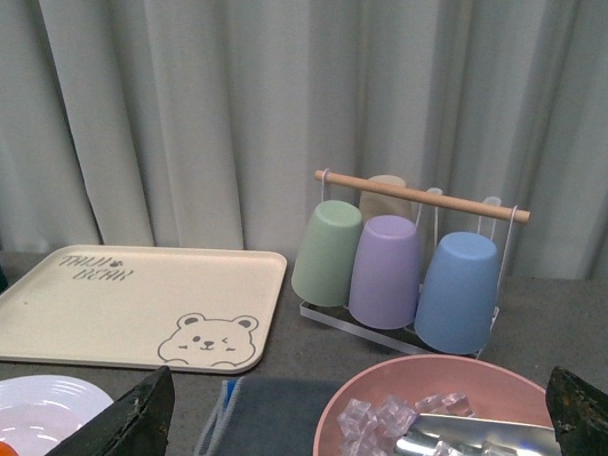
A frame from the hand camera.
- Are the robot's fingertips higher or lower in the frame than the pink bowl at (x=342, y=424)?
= higher
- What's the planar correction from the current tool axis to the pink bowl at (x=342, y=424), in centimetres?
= 1.3 to the right and 20.3 down
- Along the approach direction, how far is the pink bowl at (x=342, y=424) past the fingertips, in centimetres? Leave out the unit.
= 16.9
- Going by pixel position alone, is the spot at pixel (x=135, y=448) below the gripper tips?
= yes
